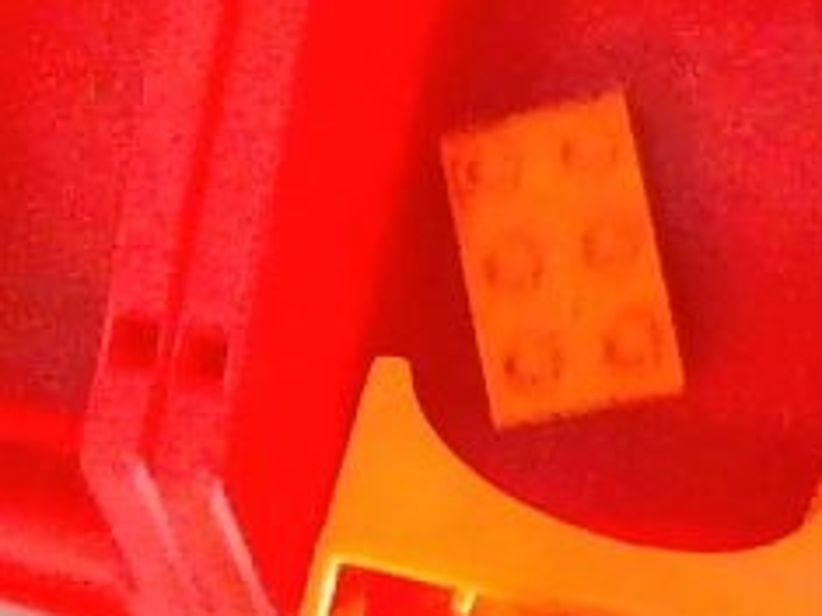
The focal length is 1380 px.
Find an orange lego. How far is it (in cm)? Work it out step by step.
Pixel: (547, 187)
Edges: (531, 112), (590, 408)
Span in the image = sqrt((590 - 531)^2 + (408 - 112)^2) = 302 px
Actual span ≈ 4.8 cm
Distance = focal length * actual span / span in the image = 1380 * 4.8 / 302 = 21.9 cm
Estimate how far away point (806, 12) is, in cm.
23.5
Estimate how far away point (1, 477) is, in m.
0.225
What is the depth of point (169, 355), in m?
0.172
